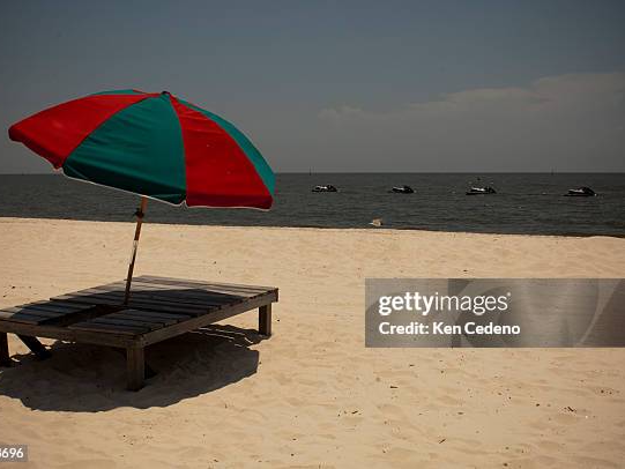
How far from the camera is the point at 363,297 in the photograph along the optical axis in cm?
863

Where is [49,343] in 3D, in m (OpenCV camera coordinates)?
(-3.13, 1.30, 6.11)

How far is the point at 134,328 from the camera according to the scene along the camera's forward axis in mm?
4523

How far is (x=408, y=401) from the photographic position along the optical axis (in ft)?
15.4

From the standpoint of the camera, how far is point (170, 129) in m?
4.46

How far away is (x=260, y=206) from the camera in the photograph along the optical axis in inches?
178

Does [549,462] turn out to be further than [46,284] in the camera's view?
No

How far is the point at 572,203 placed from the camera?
2562 inches

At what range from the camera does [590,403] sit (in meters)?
4.70

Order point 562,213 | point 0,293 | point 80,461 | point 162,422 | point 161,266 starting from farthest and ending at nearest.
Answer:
point 562,213 > point 161,266 > point 0,293 > point 162,422 > point 80,461

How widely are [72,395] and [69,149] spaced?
223cm

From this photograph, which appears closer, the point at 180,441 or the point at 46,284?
the point at 180,441

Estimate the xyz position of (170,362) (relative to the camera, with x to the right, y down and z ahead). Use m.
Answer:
(-1.52, 1.36, 5.52)

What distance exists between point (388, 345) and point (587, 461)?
9.09 feet

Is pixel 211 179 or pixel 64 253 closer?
pixel 211 179

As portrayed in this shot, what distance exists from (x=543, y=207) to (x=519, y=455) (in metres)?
62.2

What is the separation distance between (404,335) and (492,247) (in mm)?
6905

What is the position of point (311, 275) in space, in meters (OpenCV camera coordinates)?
(-0.02, 0.80, 10.15)

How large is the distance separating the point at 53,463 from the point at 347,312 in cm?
480

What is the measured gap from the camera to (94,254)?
39.4ft

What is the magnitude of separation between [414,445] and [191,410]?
6.14 feet

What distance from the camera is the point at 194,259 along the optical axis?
11.7 meters

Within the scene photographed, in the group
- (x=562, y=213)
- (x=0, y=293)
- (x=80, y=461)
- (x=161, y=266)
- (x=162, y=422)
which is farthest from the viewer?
(x=562, y=213)
